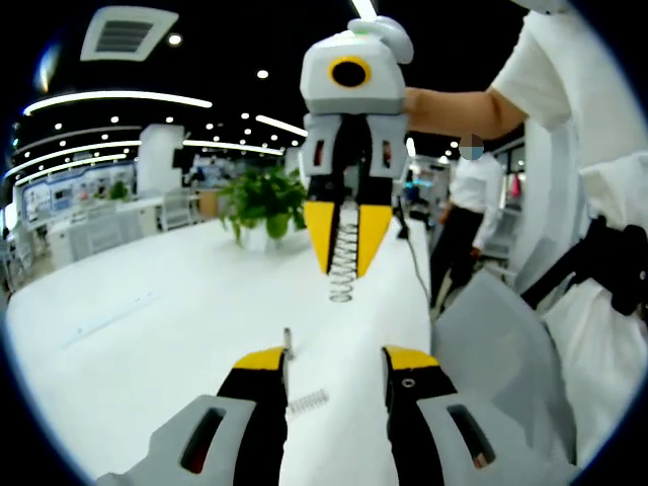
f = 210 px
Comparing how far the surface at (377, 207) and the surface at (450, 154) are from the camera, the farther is the surface at (450, 154).
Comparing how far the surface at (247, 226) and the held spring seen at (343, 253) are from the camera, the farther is the surface at (247, 226).
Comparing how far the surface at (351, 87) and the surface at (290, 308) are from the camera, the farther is the surface at (290, 308).
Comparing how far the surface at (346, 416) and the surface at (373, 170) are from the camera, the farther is the surface at (346, 416).
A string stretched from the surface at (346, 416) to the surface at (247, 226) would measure six hundred thirty-nine millimetres.
